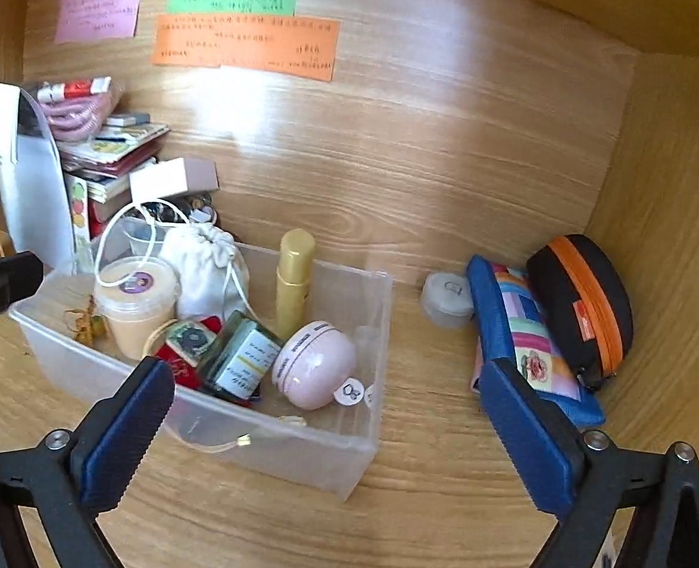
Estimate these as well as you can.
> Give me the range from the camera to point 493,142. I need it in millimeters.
336 millimeters.
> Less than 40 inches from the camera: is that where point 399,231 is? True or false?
True.
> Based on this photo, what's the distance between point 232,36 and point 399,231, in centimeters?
27.8 centimeters.
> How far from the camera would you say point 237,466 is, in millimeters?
216 millimeters.
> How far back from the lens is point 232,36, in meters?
0.299 meters.
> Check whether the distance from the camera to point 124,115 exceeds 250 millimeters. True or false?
True.
